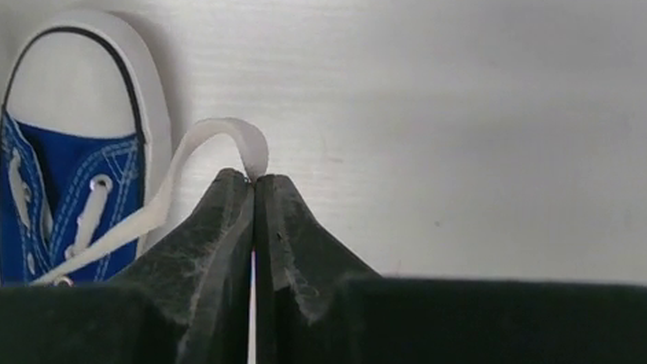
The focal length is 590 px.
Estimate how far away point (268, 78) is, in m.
0.30
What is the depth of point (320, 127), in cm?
29.5
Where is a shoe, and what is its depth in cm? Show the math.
Position in the image: (85, 139)
Opposite edges: (83, 10), (83, 250)
Span in the image = 250 - 10 = 240 px
Real span ≈ 11.2 cm
Depth = focal length × real span / span in the image = 590 × 11.2 / 240 = 27.5 cm
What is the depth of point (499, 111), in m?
0.28
